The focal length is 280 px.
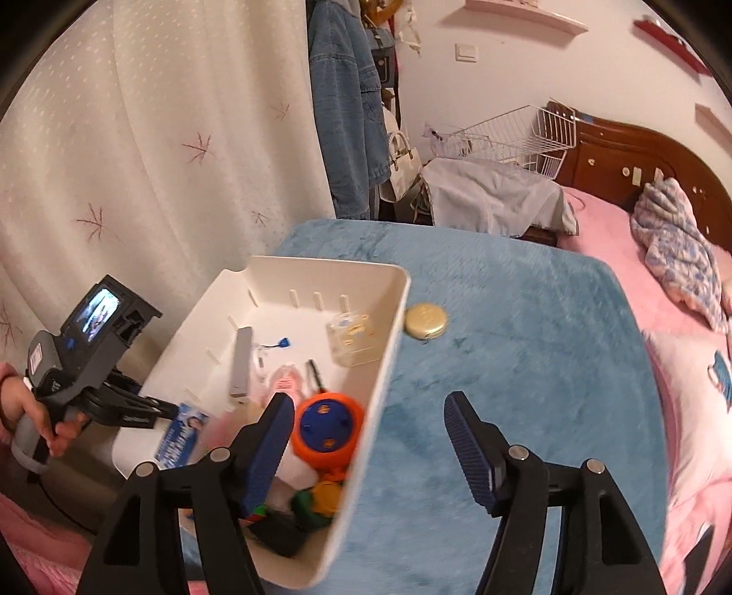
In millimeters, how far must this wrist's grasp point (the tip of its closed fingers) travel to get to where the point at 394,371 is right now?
183

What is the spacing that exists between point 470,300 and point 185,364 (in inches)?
14.79

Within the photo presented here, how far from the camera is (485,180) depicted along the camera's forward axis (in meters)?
0.80

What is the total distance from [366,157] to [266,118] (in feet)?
1.09

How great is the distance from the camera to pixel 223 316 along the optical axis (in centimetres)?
33.8

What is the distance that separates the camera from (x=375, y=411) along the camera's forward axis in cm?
21.0

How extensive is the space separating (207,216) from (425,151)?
2.781 feet

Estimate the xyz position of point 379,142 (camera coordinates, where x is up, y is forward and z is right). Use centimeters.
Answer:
(50.2, 67.4, 2.6)

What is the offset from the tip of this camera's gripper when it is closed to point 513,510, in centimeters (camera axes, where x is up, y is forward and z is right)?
(-0.9, -7.8, 3.4)

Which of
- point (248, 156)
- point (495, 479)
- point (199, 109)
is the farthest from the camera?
point (248, 156)

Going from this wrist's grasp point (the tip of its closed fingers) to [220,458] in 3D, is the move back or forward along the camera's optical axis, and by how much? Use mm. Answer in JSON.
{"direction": "back", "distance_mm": 60}

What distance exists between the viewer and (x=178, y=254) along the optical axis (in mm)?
300

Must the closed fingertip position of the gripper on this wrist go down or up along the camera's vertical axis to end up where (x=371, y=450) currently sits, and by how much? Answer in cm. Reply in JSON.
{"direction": "down", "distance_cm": 8.6}

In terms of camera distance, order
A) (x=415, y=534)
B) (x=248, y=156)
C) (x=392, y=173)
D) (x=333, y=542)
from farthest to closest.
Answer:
1. (x=392, y=173)
2. (x=248, y=156)
3. (x=415, y=534)
4. (x=333, y=542)

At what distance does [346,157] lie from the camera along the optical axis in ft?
2.04

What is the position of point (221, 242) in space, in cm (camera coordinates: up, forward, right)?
(13.0, 40.4, -24.2)

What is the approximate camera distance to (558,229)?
0.73 meters

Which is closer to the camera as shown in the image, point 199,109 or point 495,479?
point 495,479

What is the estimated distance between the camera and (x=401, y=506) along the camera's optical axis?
21.3cm

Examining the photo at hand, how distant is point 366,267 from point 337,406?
0.15m

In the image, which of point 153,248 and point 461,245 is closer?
point 153,248

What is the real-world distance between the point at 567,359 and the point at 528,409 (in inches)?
3.83

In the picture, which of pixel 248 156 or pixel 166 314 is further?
pixel 248 156

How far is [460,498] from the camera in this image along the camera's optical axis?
21.2cm

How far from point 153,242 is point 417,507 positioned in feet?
1.33

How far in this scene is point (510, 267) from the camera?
1.348 feet

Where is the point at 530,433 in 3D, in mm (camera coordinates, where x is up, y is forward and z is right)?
(-114, 242, 166)
